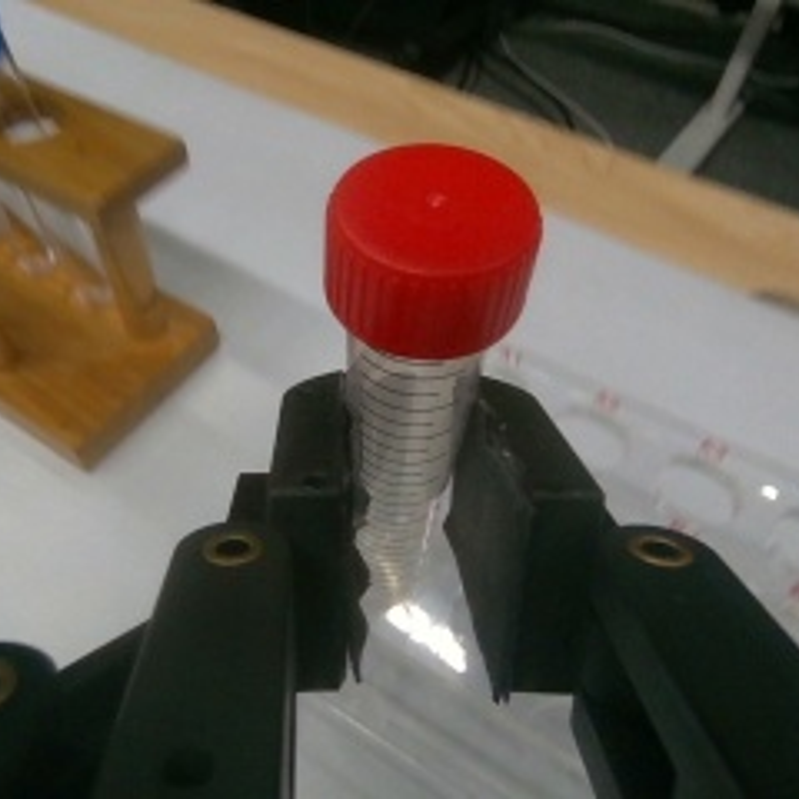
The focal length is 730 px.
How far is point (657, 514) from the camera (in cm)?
14.8
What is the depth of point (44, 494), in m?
0.229
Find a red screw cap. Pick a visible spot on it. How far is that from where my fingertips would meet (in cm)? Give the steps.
Where the fingertips would meet: at (388, 441), depth ~ 11.2 cm
Red screw cap: at (434, 208), depth ~ 6.3 cm
Forward = object depth - fingertip depth = 6.3 - 11.2 = -4.9 cm
Right of the fingertips ~ 0.0 cm
Down from the fingertips ~ -2.3 cm
Distance = sqrt(forward**2 + right**2 + down**2) = sqrt((-4.9)**2 + 0.0**2 + (-2.3)**2) = 5.4 cm
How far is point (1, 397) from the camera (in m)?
0.234
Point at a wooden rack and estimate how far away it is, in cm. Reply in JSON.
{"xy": [71, 357], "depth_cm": 24.4}
